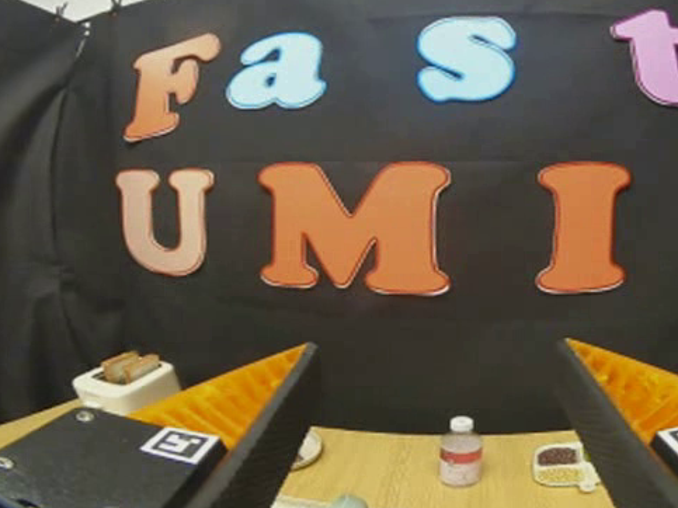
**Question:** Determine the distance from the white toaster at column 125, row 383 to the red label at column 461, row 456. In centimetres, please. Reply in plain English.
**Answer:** They're about 57.8 centimetres apart.

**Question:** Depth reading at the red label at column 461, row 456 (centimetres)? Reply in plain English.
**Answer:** Looks like 59.2 centimetres.

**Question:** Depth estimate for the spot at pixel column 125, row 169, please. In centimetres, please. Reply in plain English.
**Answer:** Somewhere near 99.2 centimetres.

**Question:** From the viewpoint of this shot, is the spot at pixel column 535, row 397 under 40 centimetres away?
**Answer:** No.

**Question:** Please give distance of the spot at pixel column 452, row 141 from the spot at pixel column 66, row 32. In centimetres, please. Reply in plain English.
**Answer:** They're about 117.1 centimetres apart.

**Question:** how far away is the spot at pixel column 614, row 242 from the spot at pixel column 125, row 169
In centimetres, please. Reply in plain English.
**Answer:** 104.4 centimetres or so.

